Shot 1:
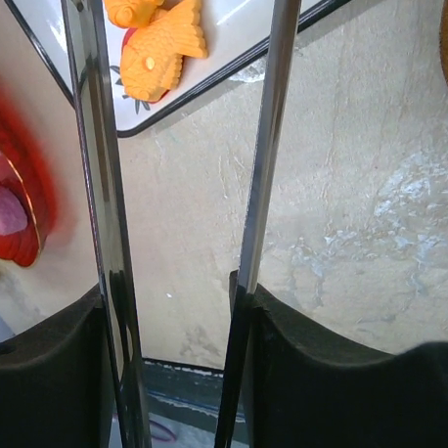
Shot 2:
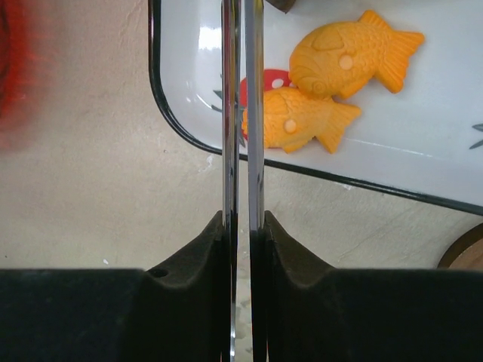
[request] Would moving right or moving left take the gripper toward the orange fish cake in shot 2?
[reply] right
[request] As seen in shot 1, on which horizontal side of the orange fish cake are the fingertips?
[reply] right
